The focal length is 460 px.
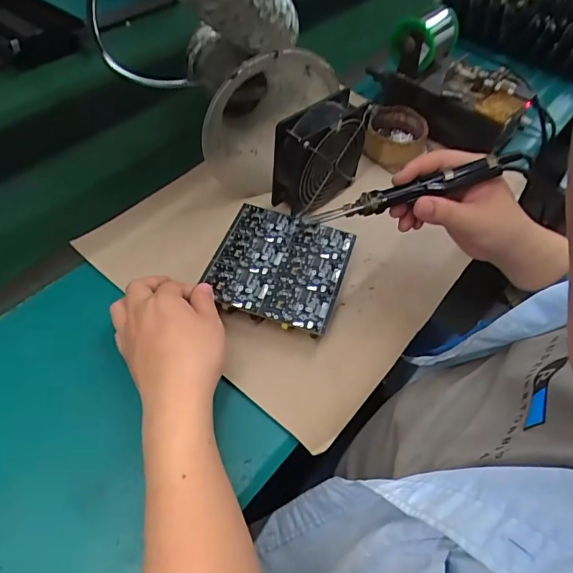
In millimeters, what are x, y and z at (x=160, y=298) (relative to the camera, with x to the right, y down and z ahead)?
(-111, 11, 406)

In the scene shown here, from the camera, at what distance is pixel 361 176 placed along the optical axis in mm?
615

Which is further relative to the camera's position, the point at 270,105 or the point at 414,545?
the point at 270,105

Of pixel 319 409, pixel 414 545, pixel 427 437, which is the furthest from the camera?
pixel 319 409

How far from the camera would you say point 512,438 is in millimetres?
264

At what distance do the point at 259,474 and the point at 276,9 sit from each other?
44.9 centimetres

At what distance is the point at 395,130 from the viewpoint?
2.201 feet

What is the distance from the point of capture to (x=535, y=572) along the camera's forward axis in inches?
7.00

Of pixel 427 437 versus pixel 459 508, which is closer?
pixel 459 508

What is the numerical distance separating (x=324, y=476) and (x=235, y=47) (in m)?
0.474

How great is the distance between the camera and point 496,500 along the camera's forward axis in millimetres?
216

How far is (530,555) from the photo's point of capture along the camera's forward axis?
0.604ft

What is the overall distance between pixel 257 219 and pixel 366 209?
0.146 metres

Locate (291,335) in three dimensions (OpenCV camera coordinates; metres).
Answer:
(0.005, 0.050, 0.467)

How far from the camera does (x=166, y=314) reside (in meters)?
0.387

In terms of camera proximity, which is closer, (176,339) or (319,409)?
(176,339)

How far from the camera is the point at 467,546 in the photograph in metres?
0.204

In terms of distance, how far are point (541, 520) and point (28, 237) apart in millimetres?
556

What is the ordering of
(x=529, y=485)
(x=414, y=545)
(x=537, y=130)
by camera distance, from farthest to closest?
(x=537, y=130), (x=414, y=545), (x=529, y=485)

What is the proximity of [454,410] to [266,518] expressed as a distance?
0.227 metres

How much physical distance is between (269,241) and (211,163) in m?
0.128

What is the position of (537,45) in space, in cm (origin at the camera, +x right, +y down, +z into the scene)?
(43.7, -41.9, 80.3)

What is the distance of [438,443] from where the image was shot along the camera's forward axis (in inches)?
13.40
